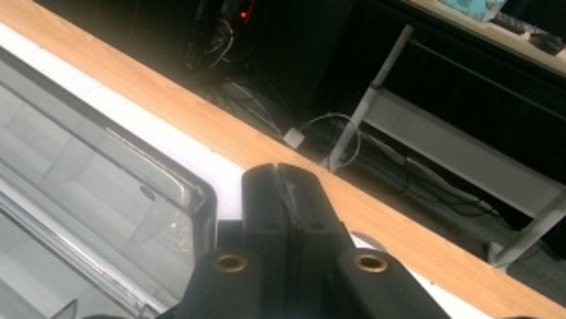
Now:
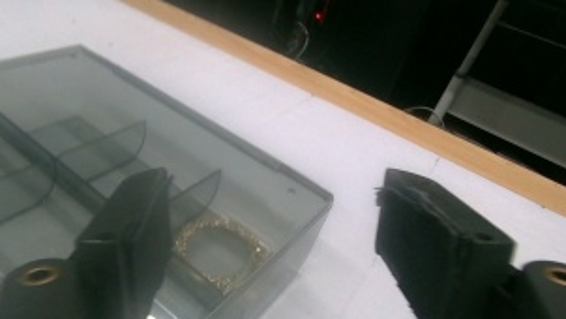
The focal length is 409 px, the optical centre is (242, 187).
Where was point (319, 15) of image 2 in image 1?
[244, 14]
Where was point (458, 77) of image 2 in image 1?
[373, 88]
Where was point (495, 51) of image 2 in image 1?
[406, 66]
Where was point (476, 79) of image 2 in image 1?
[389, 91]
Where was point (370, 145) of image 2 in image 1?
hidden
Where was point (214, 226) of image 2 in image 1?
out of view
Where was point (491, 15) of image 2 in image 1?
[403, 32]
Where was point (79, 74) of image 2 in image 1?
out of view
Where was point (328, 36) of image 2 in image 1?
[253, 36]
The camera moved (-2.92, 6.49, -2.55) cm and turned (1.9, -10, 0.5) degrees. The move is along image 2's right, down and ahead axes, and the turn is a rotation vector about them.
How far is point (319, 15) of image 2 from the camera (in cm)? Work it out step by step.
Match in image 1: (244, 14)
Lens distortion: small
Corrected for the turn = (244, 14) rotated by (-1.9, 10, -0.5) degrees = (314, 27)
Parallax in y = 27 − 15 = 12 px
Pixels from centre = 27 − 187 = -160 px
Depth = (focal length × move down − pixels from centre × move ahead) / parallax = (409 × 6.49 − (-160) × (-2.55)) / 12 = (2654.41 − 408) / 12 = 2246.41 / 12 = 187.2 cm
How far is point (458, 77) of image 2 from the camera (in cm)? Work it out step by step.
Match in image 1: (373, 88)
Lens distortion: small
Corrected for the turn = (373, 88) rotated by (-1.9, 10, -0.5) degrees = (455, 94)
Parallax in y = 94 − 77 = 17 px
Pixels from centre = 94 − 187 = -93 px
Depth = (focal length × move down − pixels from centre × move ahead) / parallax = (409 × 6.49 − (-93) × (-2.55)) / 17 = (2654.41 − 237.15) / 17 = 2417.26 / 17 = 142.2 cm
